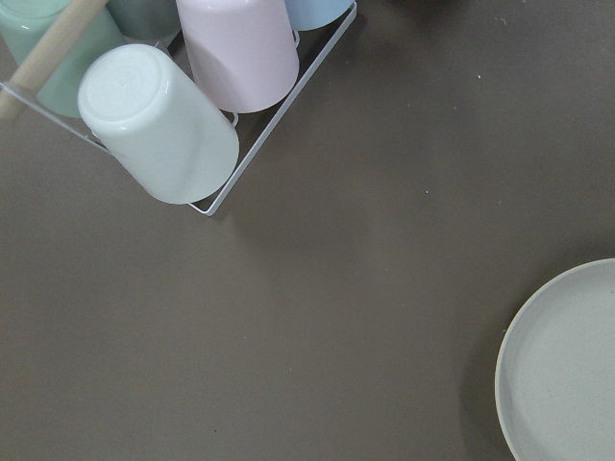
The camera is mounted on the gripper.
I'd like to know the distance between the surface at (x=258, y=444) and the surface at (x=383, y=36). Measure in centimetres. 36.9
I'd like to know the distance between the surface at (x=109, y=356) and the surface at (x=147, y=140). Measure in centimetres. 22.9
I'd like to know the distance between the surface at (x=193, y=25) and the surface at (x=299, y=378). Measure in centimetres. 27.3
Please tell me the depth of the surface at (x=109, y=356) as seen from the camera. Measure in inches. 15.2
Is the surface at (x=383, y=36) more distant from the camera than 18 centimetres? yes
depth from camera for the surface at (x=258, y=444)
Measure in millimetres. 369
